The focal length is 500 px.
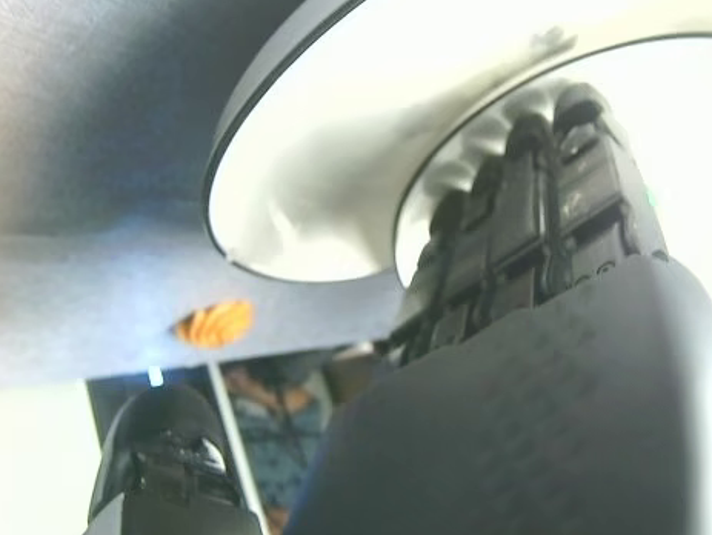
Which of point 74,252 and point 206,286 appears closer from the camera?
point 74,252

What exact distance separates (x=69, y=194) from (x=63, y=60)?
0.174 feet

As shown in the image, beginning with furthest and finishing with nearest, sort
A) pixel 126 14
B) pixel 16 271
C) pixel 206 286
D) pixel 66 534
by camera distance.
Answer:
pixel 66 534, pixel 206 286, pixel 16 271, pixel 126 14

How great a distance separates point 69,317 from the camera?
0.24 metres

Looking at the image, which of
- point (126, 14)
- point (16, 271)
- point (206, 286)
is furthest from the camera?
point (206, 286)

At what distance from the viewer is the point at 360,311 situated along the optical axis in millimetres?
433

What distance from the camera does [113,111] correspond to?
136 mm

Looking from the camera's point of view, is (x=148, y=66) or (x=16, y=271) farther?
(x=16, y=271)

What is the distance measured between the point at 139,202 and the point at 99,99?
50mm

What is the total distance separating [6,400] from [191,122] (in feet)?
1.65

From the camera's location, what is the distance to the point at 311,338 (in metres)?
0.45

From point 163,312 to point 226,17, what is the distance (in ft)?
0.61

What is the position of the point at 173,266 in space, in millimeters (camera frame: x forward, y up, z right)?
(229, 0, -78)

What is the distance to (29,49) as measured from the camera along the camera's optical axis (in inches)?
4.40

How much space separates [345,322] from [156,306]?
8.07 inches

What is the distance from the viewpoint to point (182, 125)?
14.9cm

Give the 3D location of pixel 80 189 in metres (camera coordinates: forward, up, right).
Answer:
(0.160, 0.023, -0.081)

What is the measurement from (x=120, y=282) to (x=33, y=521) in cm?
40.0

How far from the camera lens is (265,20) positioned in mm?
125

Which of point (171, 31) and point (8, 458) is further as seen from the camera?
point (8, 458)

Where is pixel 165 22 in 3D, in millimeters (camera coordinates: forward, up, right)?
(117, 55, -42)

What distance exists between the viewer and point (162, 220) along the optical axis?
0.628ft

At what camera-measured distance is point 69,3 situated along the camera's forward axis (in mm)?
105
